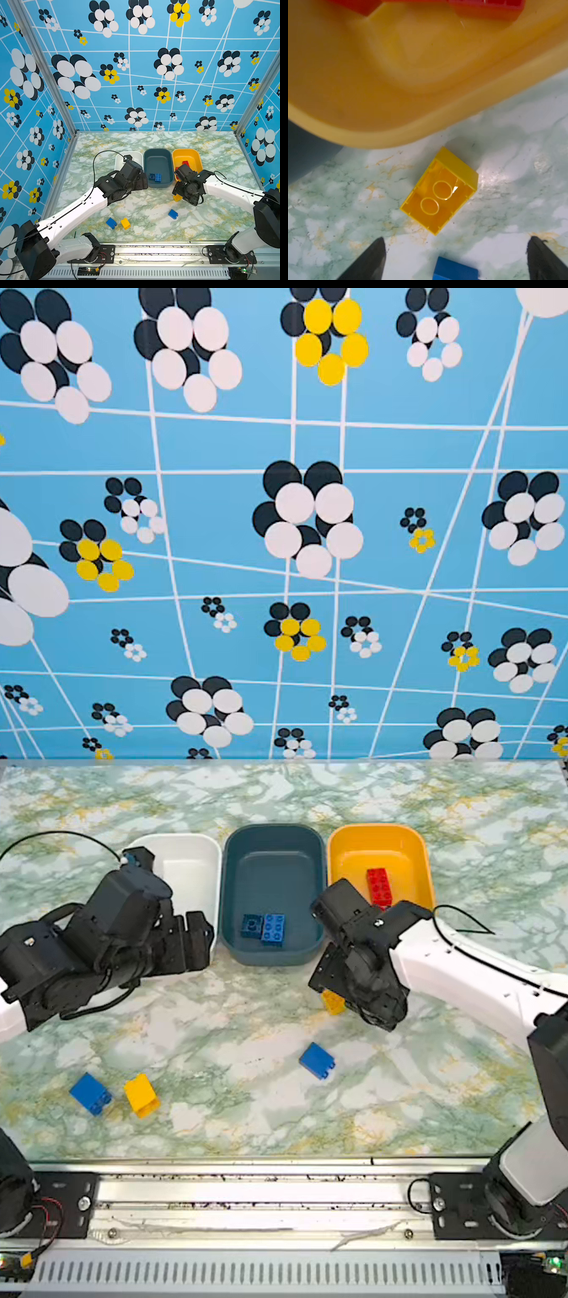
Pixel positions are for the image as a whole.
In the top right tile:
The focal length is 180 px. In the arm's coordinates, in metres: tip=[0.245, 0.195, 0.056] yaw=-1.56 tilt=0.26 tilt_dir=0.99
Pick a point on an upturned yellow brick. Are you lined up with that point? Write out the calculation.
Upturned yellow brick: at (439, 190)
Going straight down, the gripper lands at: (465, 195)
Gap right in the image ≈ -0.014 m
Gap up in the image ≈ 0.016 m
Image right, in the arm's axes = (cos(yaw), sin(yaw)) = (cos(-1.56), sin(-1.56)) = (0.011, -1.000)
Image up, in the arm's axes = (-sin(yaw), cos(yaw)) = (1.000, 0.011)
Move = gap right × image right + gap up × image up = -0.014 × (0.011, -1.000) + 0.016 × (1.000, 0.011) = (0.016, 0.014) m
Goal = tip + move = (0.245, 0.195) + (0.016, 0.014) = (0.261, 0.209) m
Distance to move = √(0.016² + 0.014²) = 0.021 m
Lined up (within 0.02 m)? 0.021 ≥ 0.02, so no
